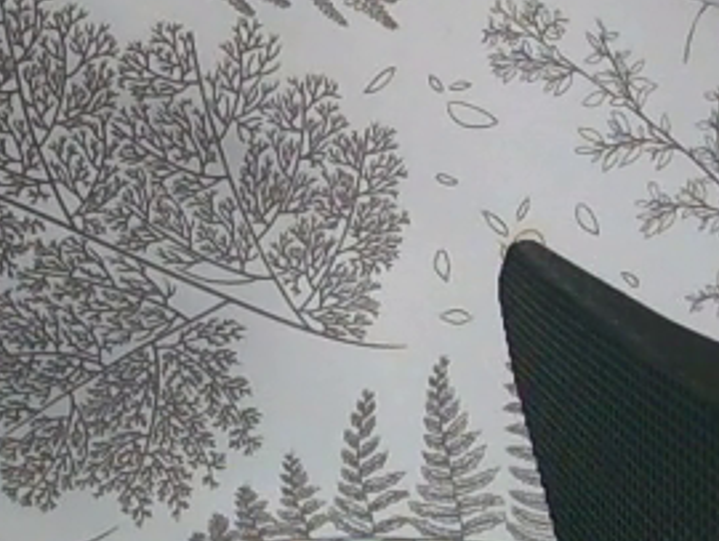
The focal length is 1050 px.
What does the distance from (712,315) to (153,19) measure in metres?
0.141

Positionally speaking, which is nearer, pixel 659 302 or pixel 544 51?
pixel 544 51

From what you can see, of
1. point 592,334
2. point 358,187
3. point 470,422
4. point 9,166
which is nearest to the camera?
point 592,334

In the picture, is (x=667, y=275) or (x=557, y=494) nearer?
(x=557, y=494)

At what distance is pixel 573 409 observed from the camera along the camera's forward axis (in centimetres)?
12.3

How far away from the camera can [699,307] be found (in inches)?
9.65

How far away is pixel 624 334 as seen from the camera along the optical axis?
0.110 metres

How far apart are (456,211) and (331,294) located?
0.031 metres

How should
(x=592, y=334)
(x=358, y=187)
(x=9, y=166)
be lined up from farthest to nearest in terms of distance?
1. (x=358, y=187)
2. (x=9, y=166)
3. (x=592, y=334)

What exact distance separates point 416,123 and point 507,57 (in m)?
0.023

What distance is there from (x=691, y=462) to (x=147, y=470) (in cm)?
14.9

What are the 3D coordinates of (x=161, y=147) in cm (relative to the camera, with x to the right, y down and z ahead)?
(-3.9, -2.4, 20.0)

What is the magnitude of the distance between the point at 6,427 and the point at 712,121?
6.35 inches

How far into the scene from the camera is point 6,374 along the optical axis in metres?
0.206

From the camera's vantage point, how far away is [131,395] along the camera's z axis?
0.704 ft

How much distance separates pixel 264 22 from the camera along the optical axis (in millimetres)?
198

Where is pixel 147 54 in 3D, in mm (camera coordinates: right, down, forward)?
(-40, -41, 193)

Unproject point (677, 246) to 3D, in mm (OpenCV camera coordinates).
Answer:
(69, -6, 239)

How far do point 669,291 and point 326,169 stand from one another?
8.4 cm

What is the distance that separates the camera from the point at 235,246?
0.691 ft

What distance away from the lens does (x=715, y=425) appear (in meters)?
0.089

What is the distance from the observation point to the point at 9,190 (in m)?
0.194

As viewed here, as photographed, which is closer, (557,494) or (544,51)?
(557,494)
